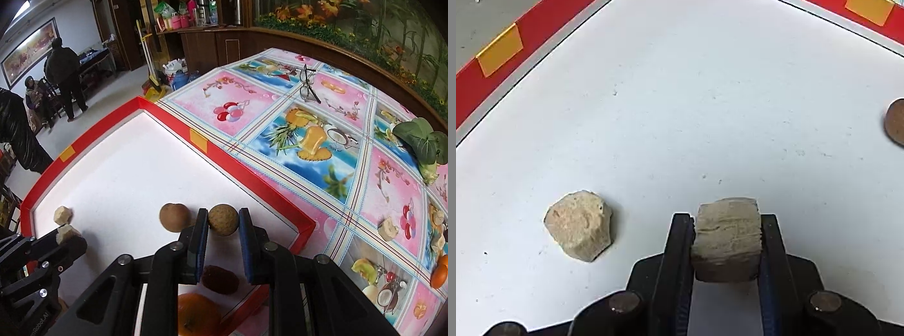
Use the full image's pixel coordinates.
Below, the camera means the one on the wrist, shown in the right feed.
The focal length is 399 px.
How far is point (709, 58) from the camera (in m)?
0.18
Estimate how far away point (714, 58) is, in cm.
18.5
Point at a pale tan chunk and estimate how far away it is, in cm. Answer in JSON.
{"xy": [727, 240], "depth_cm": 10.1}
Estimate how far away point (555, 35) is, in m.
0.18
